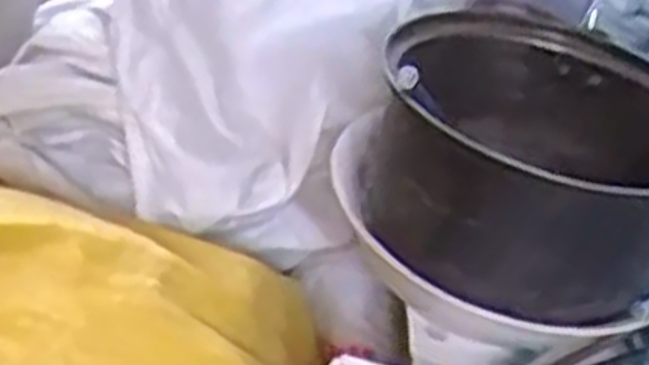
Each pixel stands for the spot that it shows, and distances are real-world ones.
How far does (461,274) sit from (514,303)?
2.8cm

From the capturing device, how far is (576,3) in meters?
0.644

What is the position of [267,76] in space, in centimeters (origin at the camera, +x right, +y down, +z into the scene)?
(-3.5, -6.5, 66.7)

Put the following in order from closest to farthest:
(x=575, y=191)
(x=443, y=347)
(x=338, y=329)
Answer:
(x=575, y=191), (x=443, y=347), (x=338, y=329)

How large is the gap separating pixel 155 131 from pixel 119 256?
0.113 m

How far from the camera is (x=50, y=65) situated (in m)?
0.613

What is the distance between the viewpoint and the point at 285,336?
614 mm

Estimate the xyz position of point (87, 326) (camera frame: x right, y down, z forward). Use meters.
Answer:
(-0.108, 0.066, 0.496)

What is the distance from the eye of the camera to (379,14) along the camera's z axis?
66.3 cm

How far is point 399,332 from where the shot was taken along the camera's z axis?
644 millimetres

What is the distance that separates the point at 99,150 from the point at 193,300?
0.467 ft

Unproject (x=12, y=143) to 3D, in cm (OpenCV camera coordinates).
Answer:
(-17.3, -2.2, 60.1)

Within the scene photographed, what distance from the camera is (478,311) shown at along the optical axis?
0.516 m

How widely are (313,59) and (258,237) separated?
0.400ft

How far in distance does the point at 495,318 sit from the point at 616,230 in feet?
0.237

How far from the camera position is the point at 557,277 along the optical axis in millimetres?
512

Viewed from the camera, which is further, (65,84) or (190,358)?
(65,84)

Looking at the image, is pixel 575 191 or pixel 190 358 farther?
pixel 190 358

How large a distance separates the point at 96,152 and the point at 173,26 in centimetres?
9.2

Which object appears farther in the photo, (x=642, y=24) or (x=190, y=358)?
(x=642, y=24)

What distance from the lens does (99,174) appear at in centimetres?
64.8

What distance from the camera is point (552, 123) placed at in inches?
24.21

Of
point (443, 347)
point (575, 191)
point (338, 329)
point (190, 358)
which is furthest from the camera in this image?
point (338, 329)
